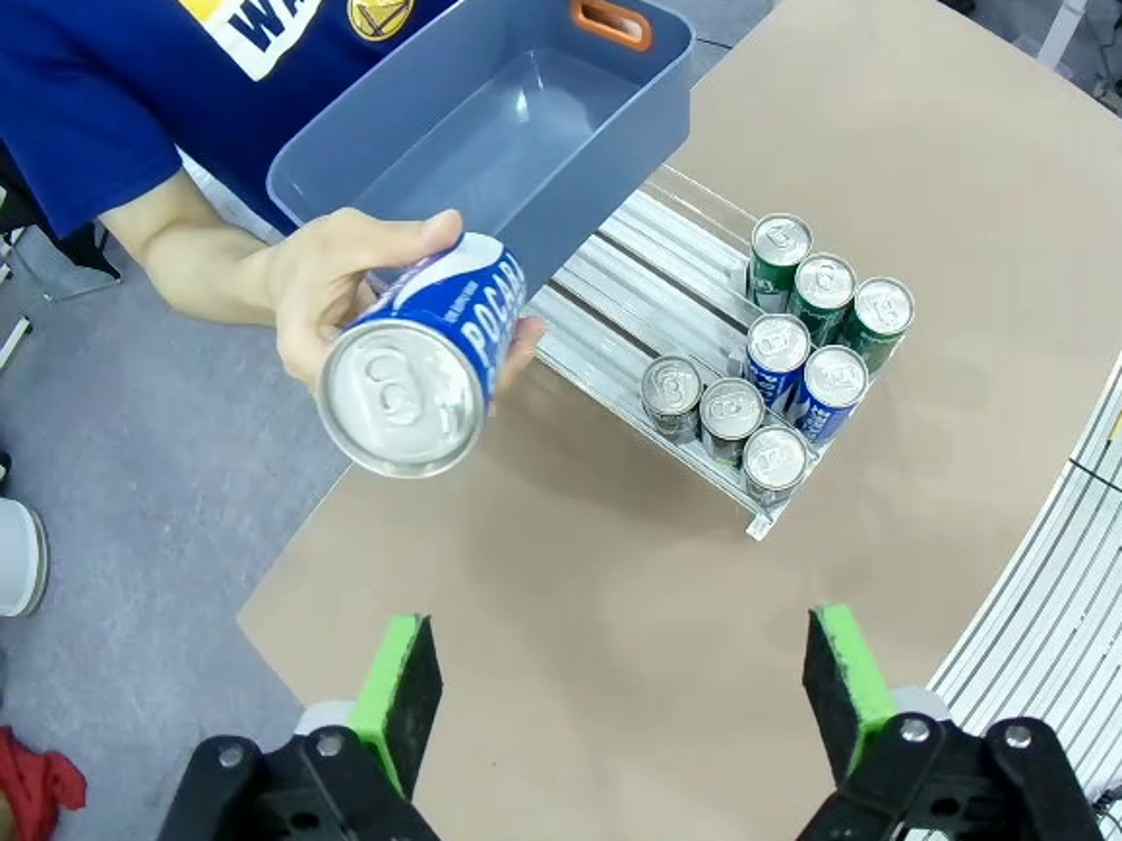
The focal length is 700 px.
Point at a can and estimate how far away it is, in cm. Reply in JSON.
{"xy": [781, 241], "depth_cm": 57.0}
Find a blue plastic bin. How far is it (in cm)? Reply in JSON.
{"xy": [531, 105], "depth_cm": 55.8}
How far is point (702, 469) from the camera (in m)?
0.659
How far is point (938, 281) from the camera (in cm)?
69.0
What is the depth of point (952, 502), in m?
0.629
